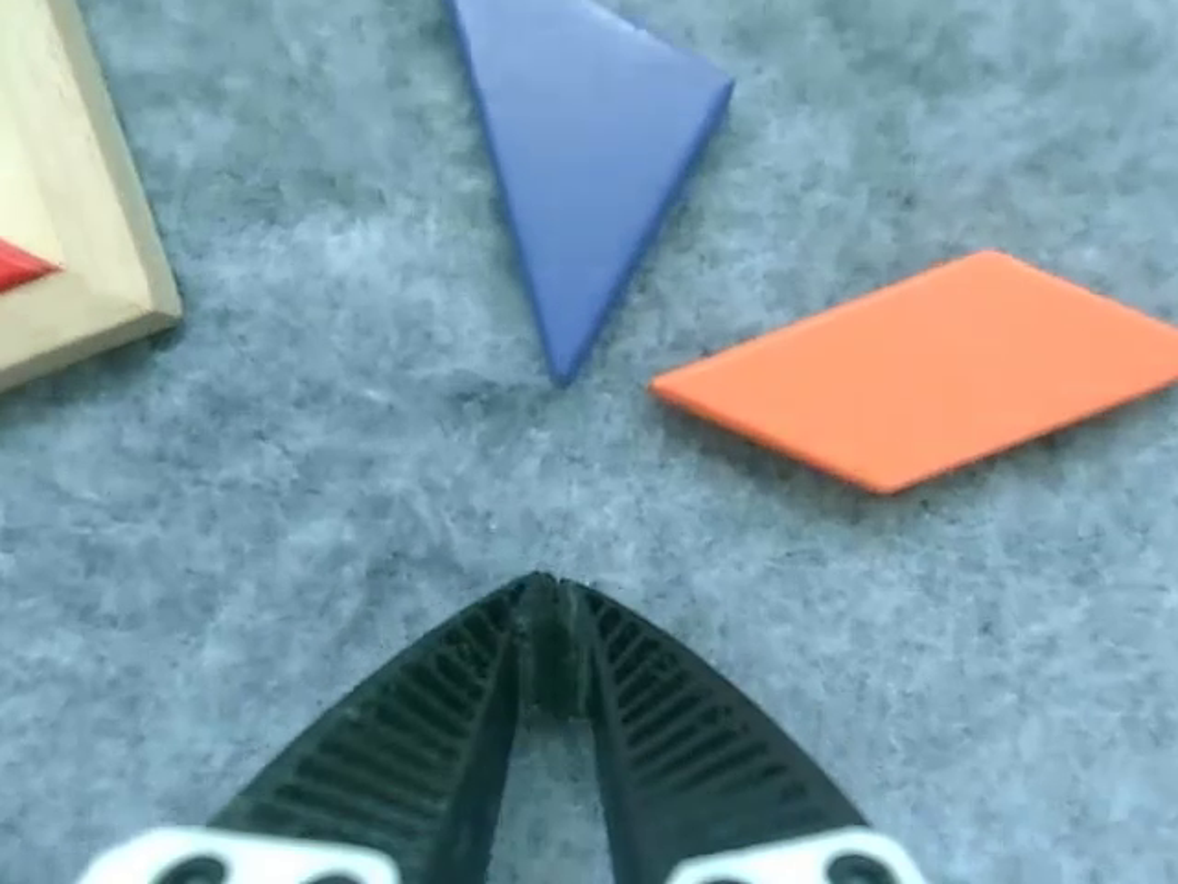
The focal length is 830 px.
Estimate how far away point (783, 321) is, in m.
0.13
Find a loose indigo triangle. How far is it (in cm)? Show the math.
Position in the image: (582, 150)
Opposite edges: (501, 193), (709, 137)
Size in pixels = √((709 - 501)² + (193 - 137)²) = 215 px
Physical size ≈ 3.1 cm
Depth = focal length · physical size / size in pixels = 830 · 3.1 / 215 = 12.0 cm
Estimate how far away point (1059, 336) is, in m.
0.12
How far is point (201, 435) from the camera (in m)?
0.13
